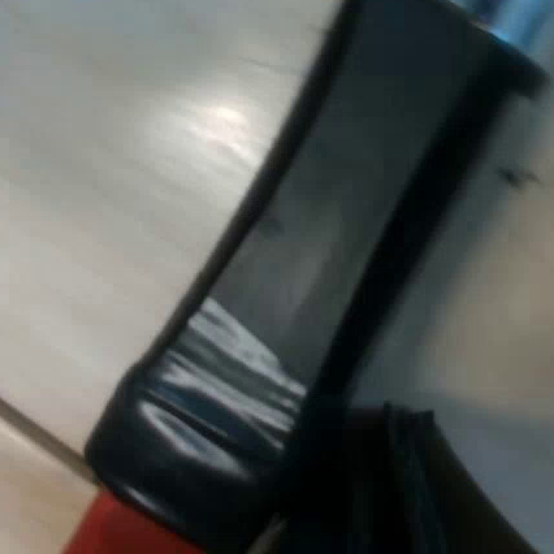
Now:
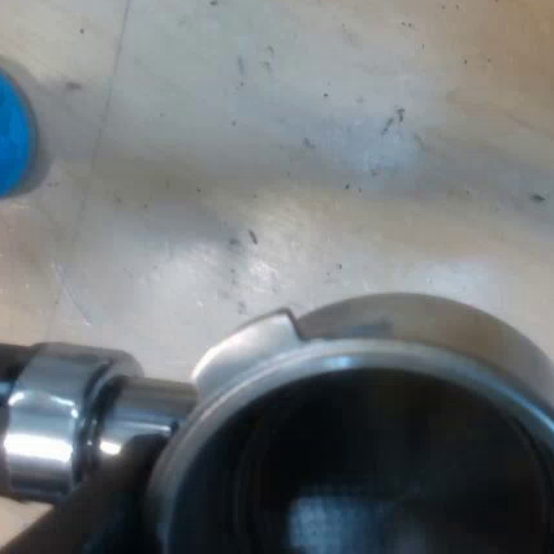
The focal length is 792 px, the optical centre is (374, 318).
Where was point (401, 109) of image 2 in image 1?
out of view
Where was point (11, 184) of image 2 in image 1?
out of view
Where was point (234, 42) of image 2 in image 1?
out of view
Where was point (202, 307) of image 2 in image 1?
out of view
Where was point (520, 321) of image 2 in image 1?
out of view
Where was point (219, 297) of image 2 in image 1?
out of view
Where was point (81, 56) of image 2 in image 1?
out of view
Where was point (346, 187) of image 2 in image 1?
out of view
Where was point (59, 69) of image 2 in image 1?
out of view
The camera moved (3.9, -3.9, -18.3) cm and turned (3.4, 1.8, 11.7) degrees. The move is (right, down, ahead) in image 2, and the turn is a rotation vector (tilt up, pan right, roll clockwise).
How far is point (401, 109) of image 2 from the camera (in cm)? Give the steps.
In image 1: out of view, so can't triangulate
Depth by eye ≈ 25.8 cm
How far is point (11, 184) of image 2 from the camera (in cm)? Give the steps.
In image 1: out of view, so can't triangulate
Depth by eye ≈ 27.1 cm
